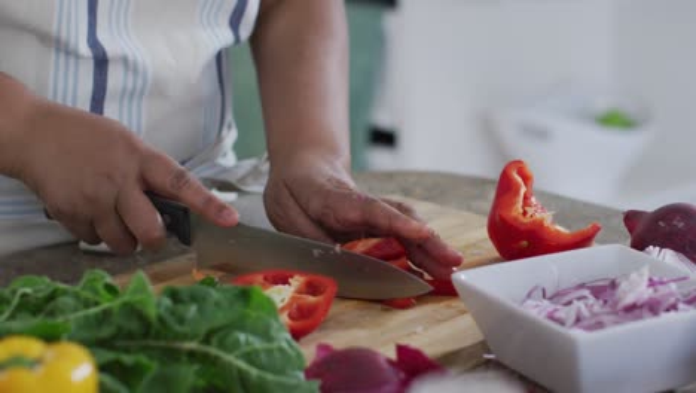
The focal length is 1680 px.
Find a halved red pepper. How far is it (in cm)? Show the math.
Location: (528, 219)
Opposite edges: (495, 191), (565, 250)
Span in pixels = √((565 - 495)² + (250 - 191)²) = 92 px
Physical span ≈ 7.6 cm
Distance from the camera = focal length · physical span / span in pixels = 1680 · 7.6 / 92 = 138.8 cm
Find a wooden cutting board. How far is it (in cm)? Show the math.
Location: (400, 326)
Opposite edges: (124, 279), (498, 261)
Span in pixels = √((498 - 124)² + (279 - 261)²) = 374 px
Physical span ≈ 28.1 cm
Distance from the camera = focal length · physical span / span in pixels = 1680 · 28.1 / 374 = 126.2 cm
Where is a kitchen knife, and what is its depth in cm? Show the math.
Location: (286, 256)
Opposite edges: (155, 206), (429, 289)
Span in pixels = √((429 - 155)² + (289 - 206)²) = 286 px
Physical span ≈ 22.9 cm
Distance from the camera = focal length · physical span / span in pixels = 1680 · 22.9 / 286 = 134.5 cm
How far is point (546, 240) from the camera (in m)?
1.377
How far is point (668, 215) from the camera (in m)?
1.316
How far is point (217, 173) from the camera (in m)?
1.589
